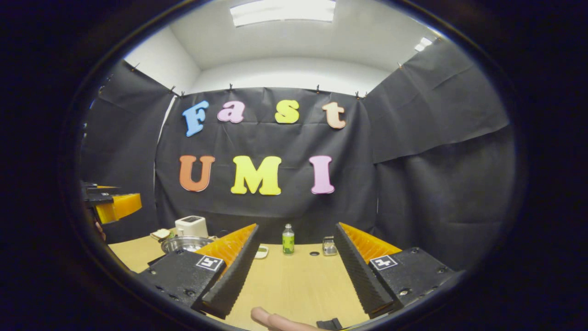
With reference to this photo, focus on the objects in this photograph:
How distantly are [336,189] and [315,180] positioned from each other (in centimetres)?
17.9

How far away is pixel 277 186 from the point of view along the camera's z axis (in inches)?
40.28

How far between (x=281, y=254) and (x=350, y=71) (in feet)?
8.182

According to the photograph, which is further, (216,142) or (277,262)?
(216,142)

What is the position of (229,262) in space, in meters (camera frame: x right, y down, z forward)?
(-0.045, 0.072, 0.074)

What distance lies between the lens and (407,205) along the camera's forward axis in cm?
68.8

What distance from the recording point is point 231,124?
1.044 m

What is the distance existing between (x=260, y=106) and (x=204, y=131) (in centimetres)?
51.9

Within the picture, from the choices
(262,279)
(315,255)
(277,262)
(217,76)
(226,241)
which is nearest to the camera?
(226,241)

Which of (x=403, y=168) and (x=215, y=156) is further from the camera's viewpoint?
(x=215, y=156)

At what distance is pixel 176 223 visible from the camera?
21.03 inches

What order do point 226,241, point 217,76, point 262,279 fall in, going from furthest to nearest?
point 217,76 → point 262,279 → point 226,241

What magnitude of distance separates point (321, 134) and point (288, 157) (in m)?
0.353

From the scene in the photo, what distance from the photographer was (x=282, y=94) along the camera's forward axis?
1.209 m

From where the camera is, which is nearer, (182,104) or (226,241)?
(226,241)

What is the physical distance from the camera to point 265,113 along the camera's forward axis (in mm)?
1136

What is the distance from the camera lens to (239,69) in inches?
51.96

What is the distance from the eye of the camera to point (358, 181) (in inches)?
41.20

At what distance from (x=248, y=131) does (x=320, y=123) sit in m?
0.596

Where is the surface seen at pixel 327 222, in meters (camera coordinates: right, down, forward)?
(0.230, 0.434, 0.976)

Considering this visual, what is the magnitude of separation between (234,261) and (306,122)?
123.9 cm

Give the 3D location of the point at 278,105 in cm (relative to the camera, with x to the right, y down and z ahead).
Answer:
(-14.8, -62.6, 117.7)

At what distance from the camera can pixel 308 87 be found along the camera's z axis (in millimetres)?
1363
